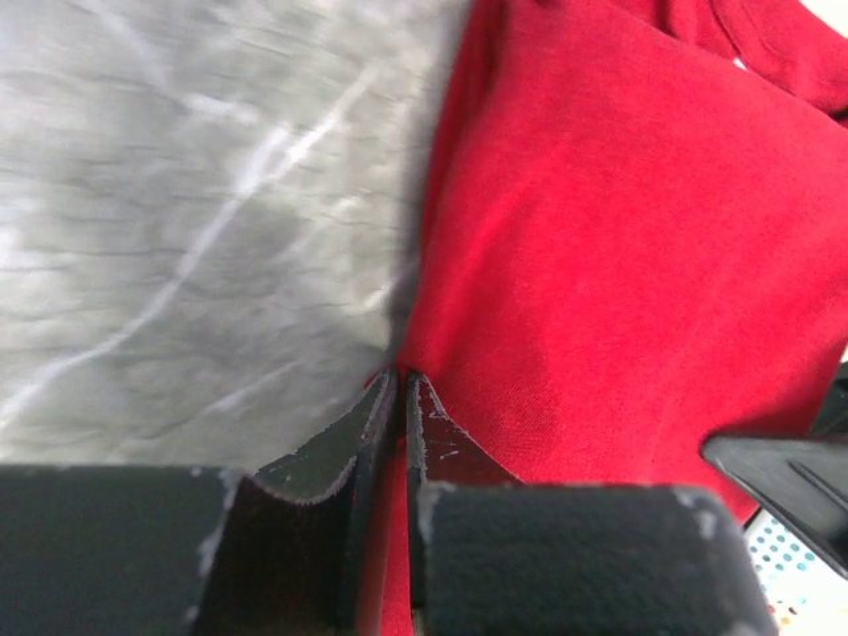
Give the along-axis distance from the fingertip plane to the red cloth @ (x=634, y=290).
Approx. 41 millimeters
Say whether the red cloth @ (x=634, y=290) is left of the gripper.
No
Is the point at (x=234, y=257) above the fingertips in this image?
Yes
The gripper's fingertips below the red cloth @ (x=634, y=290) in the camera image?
Yes
